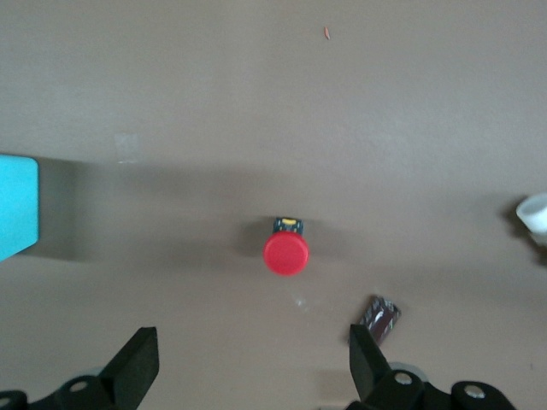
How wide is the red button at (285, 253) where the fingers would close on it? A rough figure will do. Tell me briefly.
38 mm, roughly.

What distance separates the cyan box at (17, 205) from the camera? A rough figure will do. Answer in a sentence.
Its depth is about 321 mm.

